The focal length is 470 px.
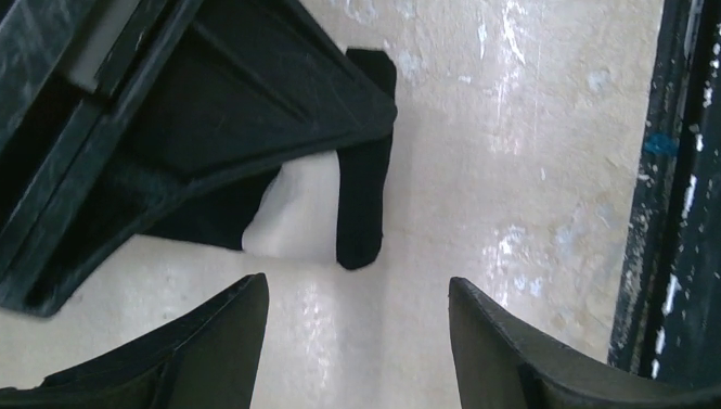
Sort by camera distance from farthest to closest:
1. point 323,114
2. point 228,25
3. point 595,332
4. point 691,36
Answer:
point 595,332, point 691,36, point 323,114, point 228,25

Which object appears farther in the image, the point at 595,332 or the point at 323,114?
the point at 595,332

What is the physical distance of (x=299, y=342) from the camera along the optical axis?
21.2 centimetres

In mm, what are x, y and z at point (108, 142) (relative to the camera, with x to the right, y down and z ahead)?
(-57, -14, 107)

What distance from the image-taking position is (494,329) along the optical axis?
0.096 meters

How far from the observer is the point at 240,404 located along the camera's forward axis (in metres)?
0.118

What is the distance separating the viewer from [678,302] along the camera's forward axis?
0.682 feet

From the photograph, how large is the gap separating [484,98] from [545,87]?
0.088 ft

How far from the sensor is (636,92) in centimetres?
19.5

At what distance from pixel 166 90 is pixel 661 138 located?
0.650ft

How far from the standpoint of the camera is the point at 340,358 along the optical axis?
0.702 ft

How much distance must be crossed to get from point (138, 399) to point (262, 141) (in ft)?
0.288

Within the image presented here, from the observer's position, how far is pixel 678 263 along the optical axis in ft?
0.672

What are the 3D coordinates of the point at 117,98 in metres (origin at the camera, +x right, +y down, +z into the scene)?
(-0.055, -0.024, 0.108)

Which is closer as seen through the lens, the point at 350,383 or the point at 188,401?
the point at 188,401

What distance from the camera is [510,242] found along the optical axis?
0.206 meters

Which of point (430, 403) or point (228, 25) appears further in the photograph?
point (430, 403)

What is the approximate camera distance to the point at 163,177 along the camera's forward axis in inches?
4.92

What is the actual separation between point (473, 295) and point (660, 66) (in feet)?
0.489

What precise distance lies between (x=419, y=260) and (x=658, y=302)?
11.4 centimetres

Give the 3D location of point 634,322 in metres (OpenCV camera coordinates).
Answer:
(0.129, 0.056, 0.213)

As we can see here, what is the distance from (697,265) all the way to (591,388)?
0.608ft

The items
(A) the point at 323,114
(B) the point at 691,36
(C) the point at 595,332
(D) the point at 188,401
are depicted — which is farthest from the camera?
(C) the point at 595,332
